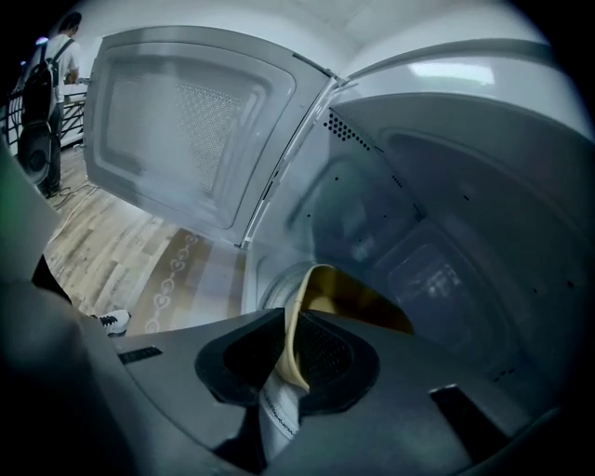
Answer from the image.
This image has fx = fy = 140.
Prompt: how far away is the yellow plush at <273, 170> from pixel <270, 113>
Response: I don't see any yellow plush in this image.

Prompt: How far is pixel <308, 144> from where the picture was taken?
Response: Looks like 13.0 cm.

Prompt: How far from the camera would you say the open door at <195, 122> is?
Response: Roughly 10.3 cm.

